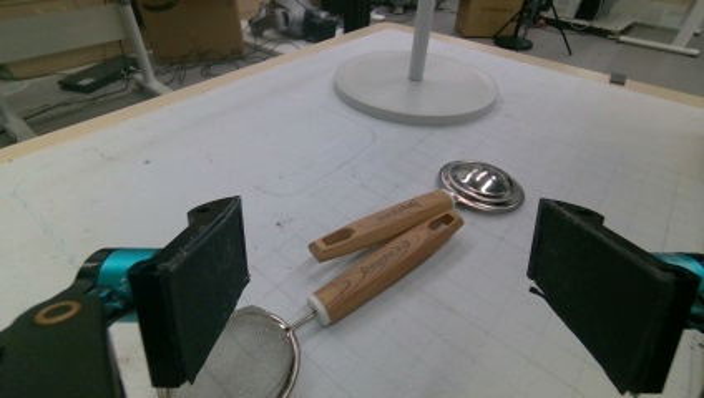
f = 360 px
Suppose the wooden handle at pixel column 399, row 218 and the small sieve at pixel column 249, row 368 switched positions. On which side of the wooden handle at pixel column 399, row 218 would the small sieve at pixel column 249, row 368 then be, left or right?
=> right
If tape were laid horizontally from the left edge of the picture, which would it reach using less tape, the small sieve at pixel column 249, row 368 or the wooden handle at pixel column 399, row 218?
=> the small sieve
